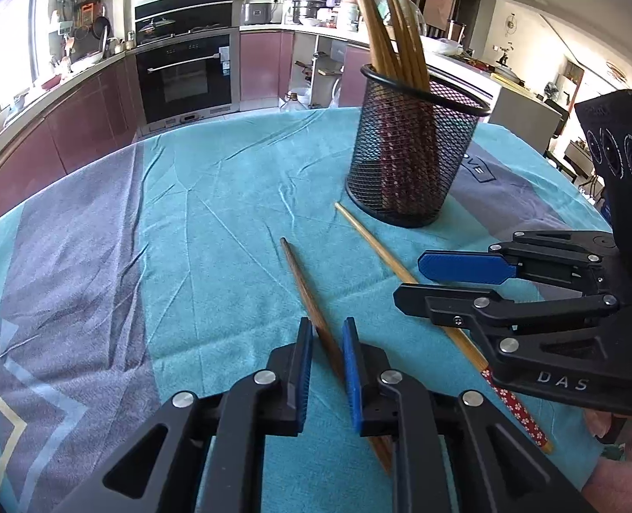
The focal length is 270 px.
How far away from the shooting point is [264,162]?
21.8cm

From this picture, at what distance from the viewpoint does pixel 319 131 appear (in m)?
0.261

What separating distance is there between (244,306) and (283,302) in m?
0.021

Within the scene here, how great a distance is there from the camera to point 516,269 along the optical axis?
11.5 centimetres

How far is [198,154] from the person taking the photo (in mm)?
216

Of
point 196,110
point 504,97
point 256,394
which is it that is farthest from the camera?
point 196,110

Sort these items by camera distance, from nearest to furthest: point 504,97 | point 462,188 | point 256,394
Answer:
point 256,394 < point 462,188 < point 504,97

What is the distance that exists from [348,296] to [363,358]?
0.181 feet

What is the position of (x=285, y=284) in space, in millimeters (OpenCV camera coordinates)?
(-17, 15, 144)

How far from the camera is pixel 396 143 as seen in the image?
0.145 meters

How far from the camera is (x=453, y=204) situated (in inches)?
8.21

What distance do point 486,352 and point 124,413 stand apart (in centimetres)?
16.1

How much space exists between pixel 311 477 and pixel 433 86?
0.848 ft

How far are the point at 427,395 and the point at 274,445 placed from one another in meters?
0.069

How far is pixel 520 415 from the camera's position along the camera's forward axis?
0.096 m

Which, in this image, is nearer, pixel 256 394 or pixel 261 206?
pixel 256 394

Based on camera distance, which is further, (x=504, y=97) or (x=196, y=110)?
(x=196, y=110)

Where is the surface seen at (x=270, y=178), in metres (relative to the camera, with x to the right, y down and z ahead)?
(-0.036, -0.062, 0.204)

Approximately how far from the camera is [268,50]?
5.511 feet

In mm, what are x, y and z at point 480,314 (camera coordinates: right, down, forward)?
(64, 23, 89)

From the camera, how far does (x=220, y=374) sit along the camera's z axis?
0.109m

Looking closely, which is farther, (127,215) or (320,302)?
(127,215)

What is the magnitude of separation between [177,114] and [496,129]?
89.56 inches
